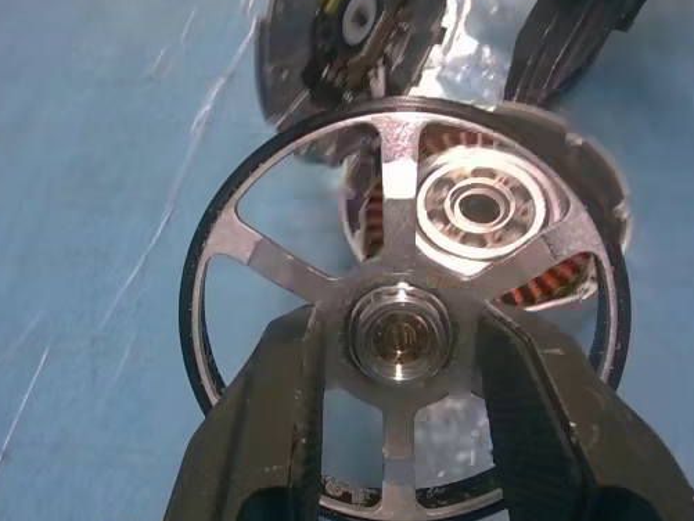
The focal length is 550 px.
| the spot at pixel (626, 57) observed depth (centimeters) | 26.2 |
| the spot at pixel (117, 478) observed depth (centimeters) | 17.0 |
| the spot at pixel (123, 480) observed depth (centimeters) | 16.9 |
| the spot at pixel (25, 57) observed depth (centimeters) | 30.1 |
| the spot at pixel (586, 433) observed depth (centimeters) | 6.1 |
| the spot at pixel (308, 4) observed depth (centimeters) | 13.5 |
